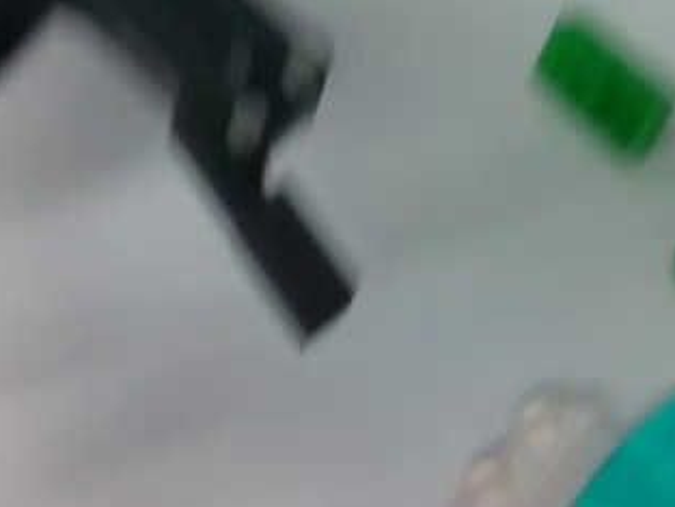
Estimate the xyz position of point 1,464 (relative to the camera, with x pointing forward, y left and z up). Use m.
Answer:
(0.264, 0.065, -0.041)

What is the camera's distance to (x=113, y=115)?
302 mm

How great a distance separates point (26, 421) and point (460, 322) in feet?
0.287

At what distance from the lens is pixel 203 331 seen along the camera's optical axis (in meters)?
0.272

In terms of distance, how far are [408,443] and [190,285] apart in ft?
0.191

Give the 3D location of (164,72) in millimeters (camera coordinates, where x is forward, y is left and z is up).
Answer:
(168, 22, 23)

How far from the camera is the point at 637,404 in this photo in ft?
0.822

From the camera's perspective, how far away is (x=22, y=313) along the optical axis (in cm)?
28.0

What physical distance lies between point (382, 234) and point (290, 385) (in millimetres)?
38

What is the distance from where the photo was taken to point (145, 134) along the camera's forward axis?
29.8cm

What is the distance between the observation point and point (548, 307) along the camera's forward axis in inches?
10.35

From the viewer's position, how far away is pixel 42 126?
0.303 metres

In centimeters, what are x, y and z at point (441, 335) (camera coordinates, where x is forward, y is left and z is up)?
(26.3, -2.1, -1.7)

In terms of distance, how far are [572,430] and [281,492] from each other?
0.056 meters

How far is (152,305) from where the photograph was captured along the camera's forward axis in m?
0.277

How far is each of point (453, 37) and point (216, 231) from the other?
7.1 cm

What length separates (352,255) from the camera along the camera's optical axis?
275 millimetres
